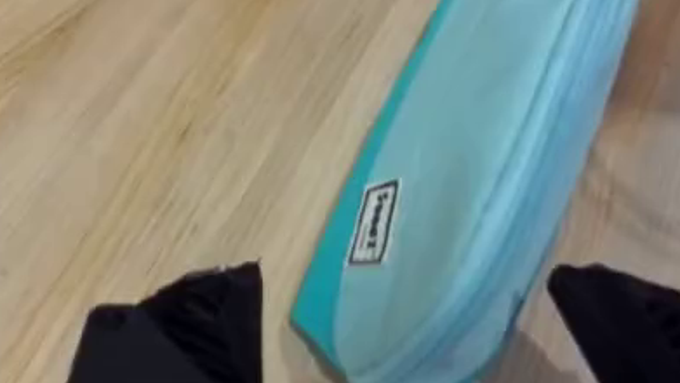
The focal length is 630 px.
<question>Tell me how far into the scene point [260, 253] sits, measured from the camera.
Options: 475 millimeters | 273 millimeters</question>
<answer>273 millimeters</answer>
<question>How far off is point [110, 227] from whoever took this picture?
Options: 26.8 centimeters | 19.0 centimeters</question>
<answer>26.8 centimeters</answer>
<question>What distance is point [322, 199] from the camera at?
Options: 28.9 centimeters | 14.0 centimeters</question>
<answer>28.9 centimeters</answer>
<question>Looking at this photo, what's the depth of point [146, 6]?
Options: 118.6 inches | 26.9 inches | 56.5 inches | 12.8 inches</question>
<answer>12.8 inches</answer>
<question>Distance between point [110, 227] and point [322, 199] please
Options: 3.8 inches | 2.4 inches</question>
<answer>3.8 inches</answer>
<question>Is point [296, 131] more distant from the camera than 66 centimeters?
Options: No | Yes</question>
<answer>No</answer>
